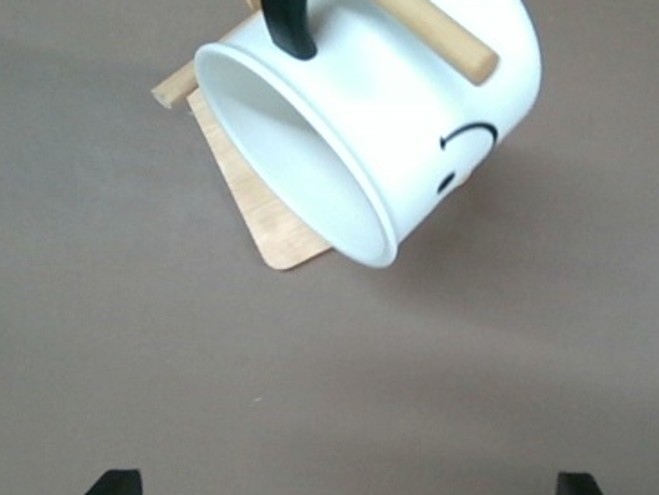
the cup near <389, 105> distance to camera (mm) = 208
viewer distance to the spot at pixel <195, 432> (mm) = 500
depth reading for the spot at pixel <152, 38> (mm) = 521
depth to the spot at pixel <293, 22> (mm) = 194
camera range to the spot at pixel <125, 367> (mm) = 506
